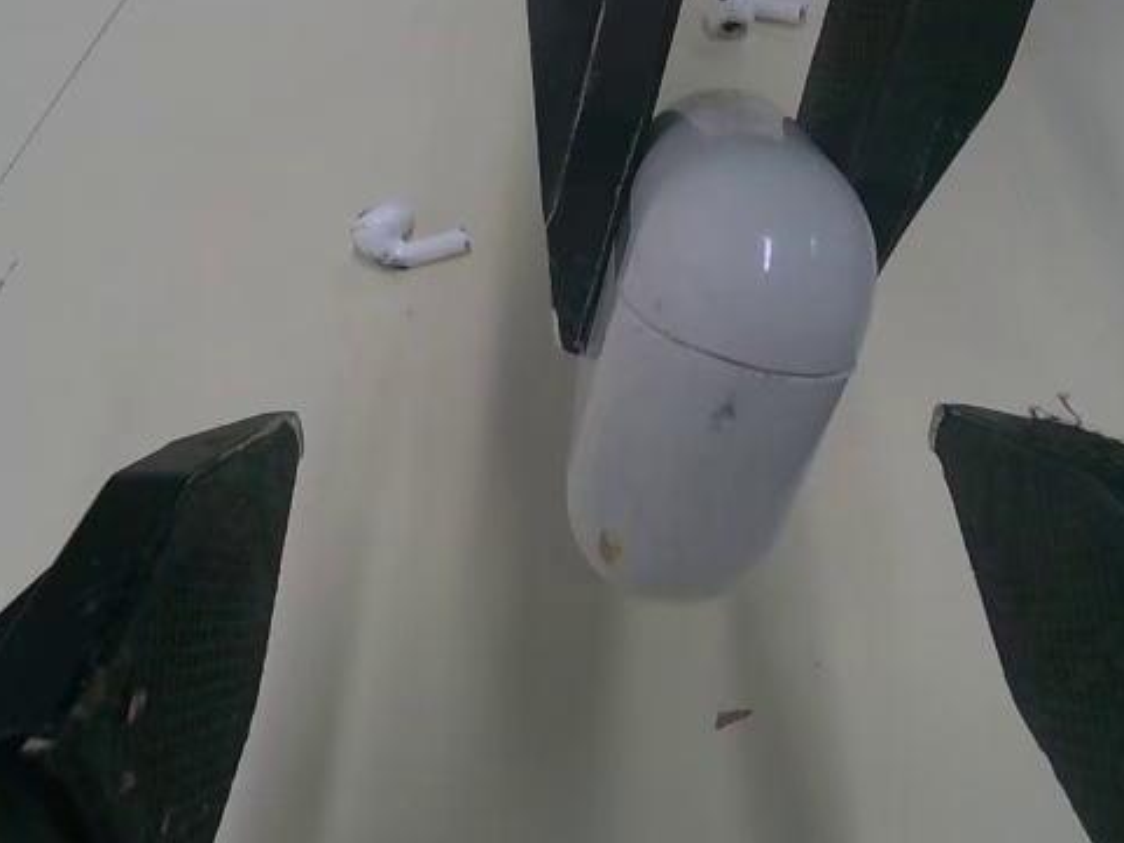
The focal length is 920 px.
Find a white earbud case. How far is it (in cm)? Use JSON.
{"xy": [718, 349], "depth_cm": 7.8}
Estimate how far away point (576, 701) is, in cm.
17.3
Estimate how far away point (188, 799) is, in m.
0.069
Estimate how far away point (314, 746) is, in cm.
17.2
